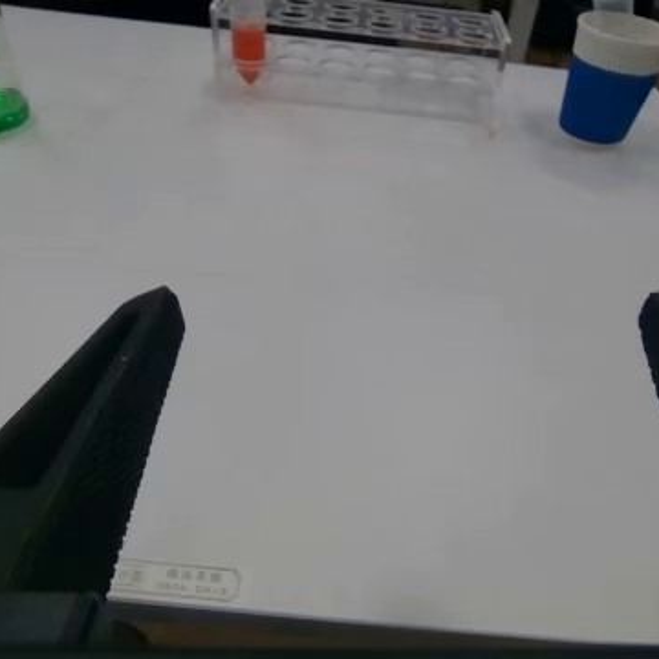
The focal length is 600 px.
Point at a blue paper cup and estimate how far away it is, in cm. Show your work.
Position in the image: (625, 44)
Edges: (570, 70), (653, 86)
Apparent size = sqrt((653 - 570)^2 + (86 - 70)^2) = 85 px
Real size ≈ 6.4 cm
Depth = focal length * real size / apparent size = 600 * 6.4 / 85 = 45.2 cm
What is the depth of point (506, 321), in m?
0.337
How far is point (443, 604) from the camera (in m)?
0.220
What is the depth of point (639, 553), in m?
0.242
